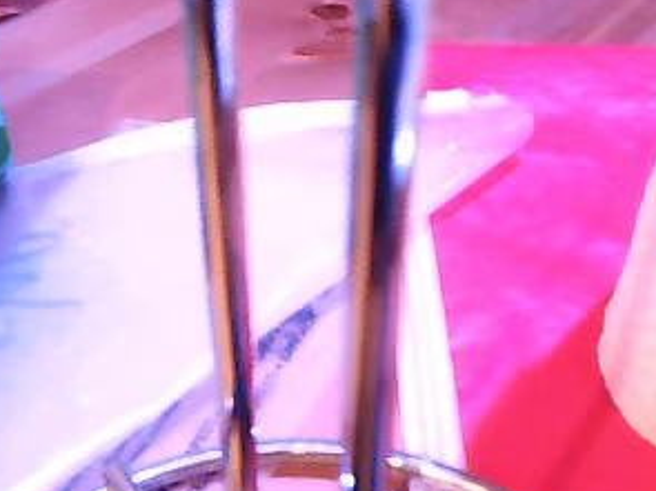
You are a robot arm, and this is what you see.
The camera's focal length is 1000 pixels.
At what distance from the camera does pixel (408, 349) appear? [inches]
around 9.3 inches

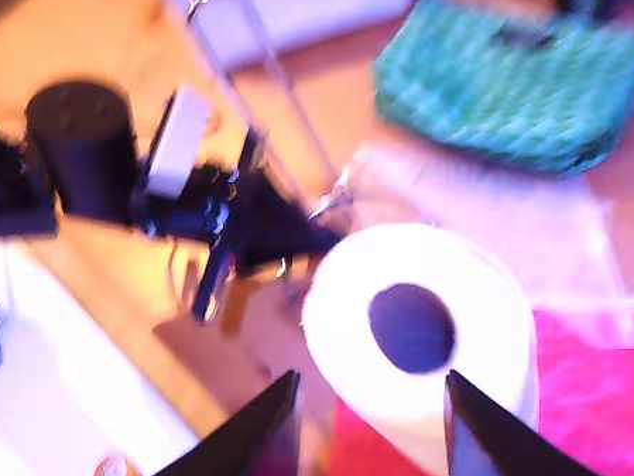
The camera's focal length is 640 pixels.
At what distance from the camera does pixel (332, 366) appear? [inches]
around 10.8 inches

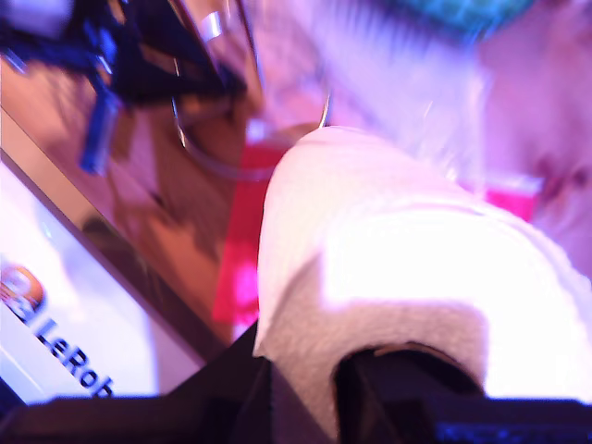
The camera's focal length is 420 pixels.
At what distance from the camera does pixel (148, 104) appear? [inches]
around 11.8 inches

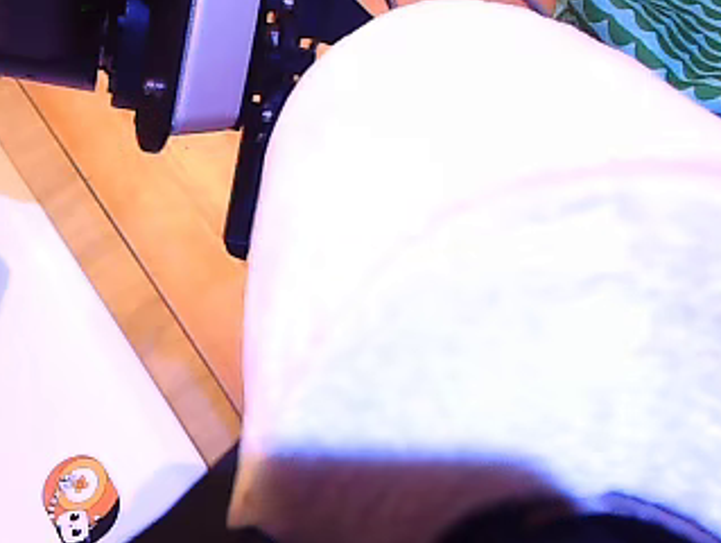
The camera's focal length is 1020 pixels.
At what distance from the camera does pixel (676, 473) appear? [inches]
around 3.6 inches

